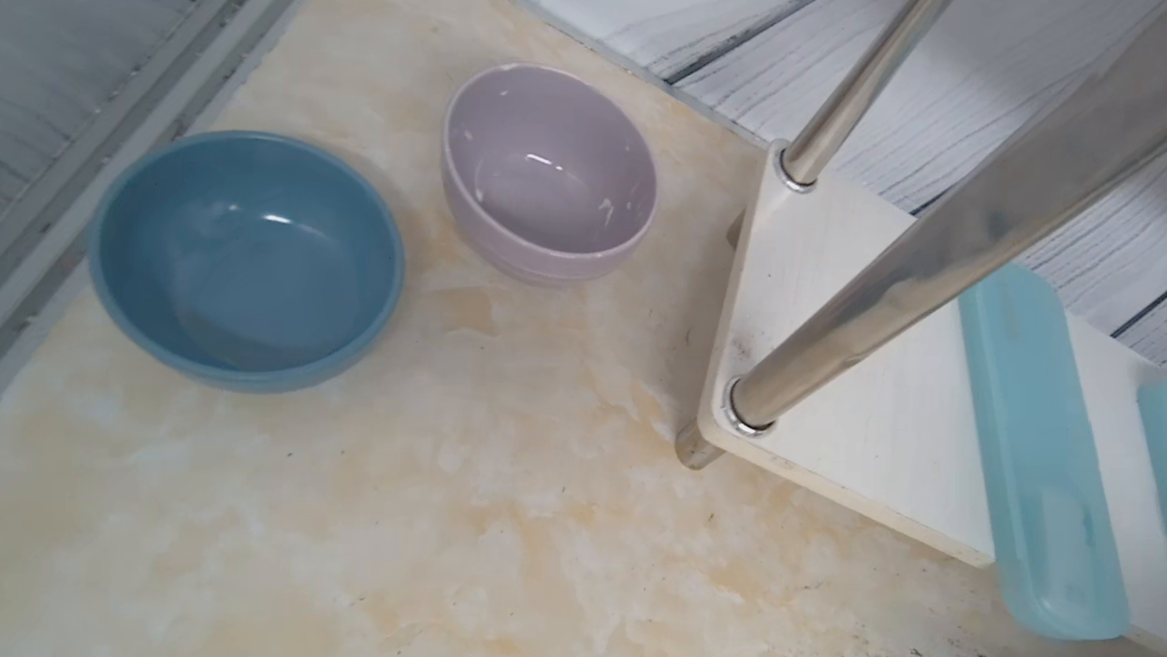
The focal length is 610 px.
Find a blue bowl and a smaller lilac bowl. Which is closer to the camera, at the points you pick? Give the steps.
Blue bowl: at (242, 239), depth ≈ 29.1 cm
Smaller lilac bowl: at (550, 171), depth ≈ 35.3 cm
Compare the depths: 29.1 < 35.3
Closer: blue bowl
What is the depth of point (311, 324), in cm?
29.2
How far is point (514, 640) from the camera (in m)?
0.28
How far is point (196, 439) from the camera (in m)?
0.27
